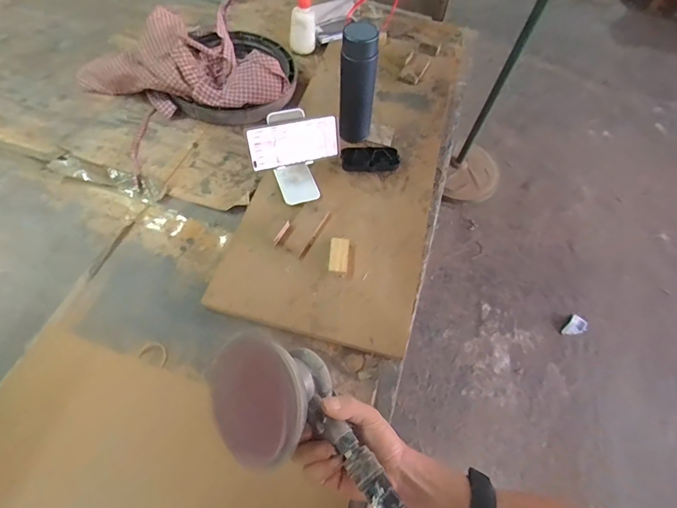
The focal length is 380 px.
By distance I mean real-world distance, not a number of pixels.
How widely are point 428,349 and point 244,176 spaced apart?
1051 millimetres

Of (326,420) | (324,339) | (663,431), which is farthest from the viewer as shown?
(663,431)

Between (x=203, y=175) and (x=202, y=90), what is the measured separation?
0.173m

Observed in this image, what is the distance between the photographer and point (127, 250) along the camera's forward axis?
24.70 inches

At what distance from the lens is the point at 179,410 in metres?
0.502

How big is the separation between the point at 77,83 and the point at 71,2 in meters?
0.363

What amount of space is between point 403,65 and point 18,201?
853 mm

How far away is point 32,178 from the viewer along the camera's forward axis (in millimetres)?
691

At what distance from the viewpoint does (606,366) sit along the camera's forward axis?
1509 mm

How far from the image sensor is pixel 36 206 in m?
0.661

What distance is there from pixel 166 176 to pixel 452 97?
67.8cm

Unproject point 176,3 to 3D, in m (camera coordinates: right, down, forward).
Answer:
(-0.445, -0.691, 1.036)

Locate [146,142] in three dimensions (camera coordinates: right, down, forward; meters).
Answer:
(-0.383, -0.222, 0.751)

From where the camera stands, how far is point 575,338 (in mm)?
1511

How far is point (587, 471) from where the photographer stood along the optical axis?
1.252 metres

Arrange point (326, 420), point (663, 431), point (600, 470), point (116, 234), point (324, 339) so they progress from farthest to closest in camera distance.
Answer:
point (663, 431) > point (600, 470) > point (116, 234) > point (324, 339) > point (326, 420)

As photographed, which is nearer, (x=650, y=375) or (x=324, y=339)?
(x=324, y=339)

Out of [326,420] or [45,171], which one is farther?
[45,171]

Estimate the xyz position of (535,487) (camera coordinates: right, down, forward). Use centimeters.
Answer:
(66.5, 78.7, 127.0)

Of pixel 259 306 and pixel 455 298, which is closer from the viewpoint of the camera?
pixel 259 306

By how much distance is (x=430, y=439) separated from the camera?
1378 millimetres

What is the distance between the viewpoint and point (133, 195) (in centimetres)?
68.9

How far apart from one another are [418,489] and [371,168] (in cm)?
52.8
